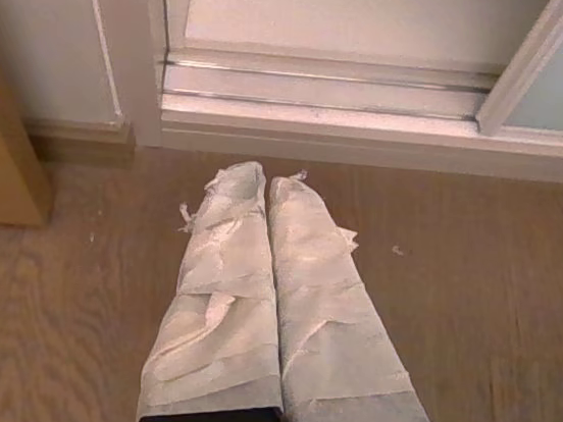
Q1. Compute the depth of the point at column 420, row 297 in camera coordinates. (Unit: millimetres)
A1. 752 mm.

Q2. I'd like the distance from the camera to the point at column 425, row 328. (Unit: millimetres)
A2. 738 mm.

Q3. What is the distance between the camera and the point at column 415, row 80, in millimetres?
A3. 790 mm.

Q4. Estimate depth: the point at column 458, row 397. (Unit: millimetres)
A4. 709 mm.

Q5. The point at column 152, row 10 closer than the point at column 220, row 9? Write 1 for yes and 0 for no.
A5. 1

